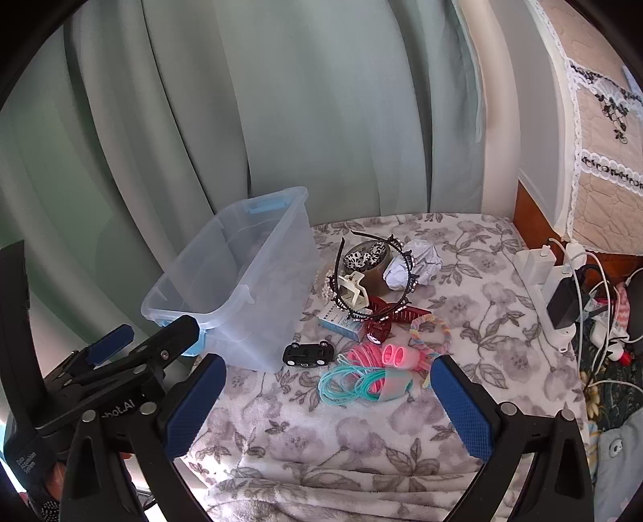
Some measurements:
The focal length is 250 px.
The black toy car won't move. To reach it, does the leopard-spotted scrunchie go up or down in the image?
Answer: Down.
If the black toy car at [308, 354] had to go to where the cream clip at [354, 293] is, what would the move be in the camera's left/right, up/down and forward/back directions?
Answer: 6.5 cm to the right; 8.4 cm up; 2.2 cm forward.
